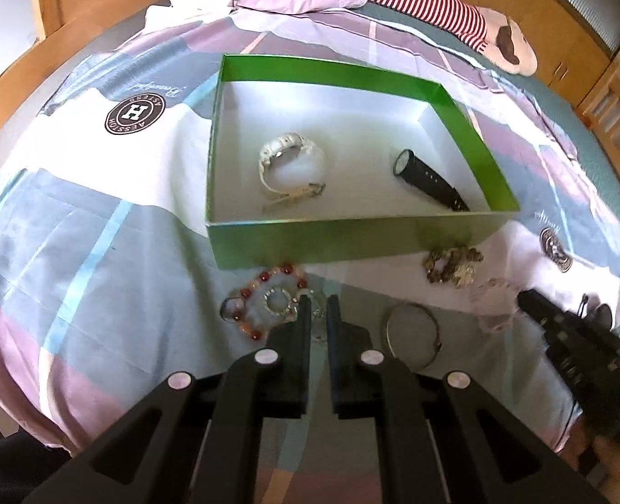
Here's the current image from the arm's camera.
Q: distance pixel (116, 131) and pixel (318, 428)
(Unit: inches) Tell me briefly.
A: ~14 in
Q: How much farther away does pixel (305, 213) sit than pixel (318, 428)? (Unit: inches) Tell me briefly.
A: Pixel (305, 213) is farther by 3 in.
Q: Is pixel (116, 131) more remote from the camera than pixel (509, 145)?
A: no
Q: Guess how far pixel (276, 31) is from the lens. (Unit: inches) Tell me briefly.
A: Around 16 in.
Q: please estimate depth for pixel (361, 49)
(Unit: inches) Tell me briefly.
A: 17 in from the camera.
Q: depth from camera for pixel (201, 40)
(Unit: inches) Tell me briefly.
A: Pixel (201, 40) sits about 13 in away.
